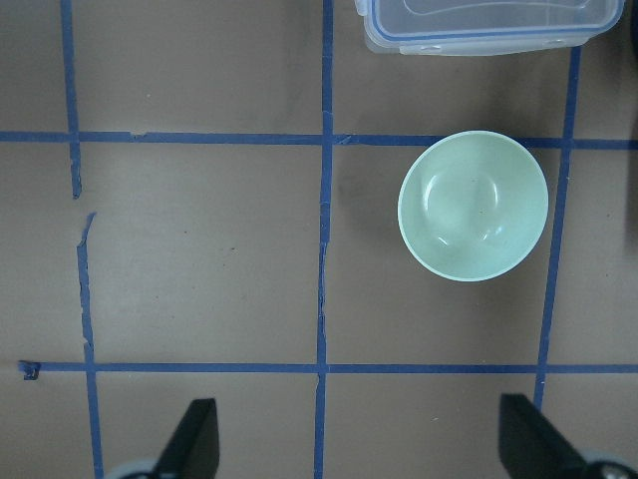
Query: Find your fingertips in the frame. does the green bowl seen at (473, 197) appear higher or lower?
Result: In the frame, the green bowl seen at (473, 197) appears higher than the fingertips.
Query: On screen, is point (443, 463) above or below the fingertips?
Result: In the picture, point (443, 463) is below the fingertips.
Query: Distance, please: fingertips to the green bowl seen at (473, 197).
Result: The green bowl is 347 millimeters away.
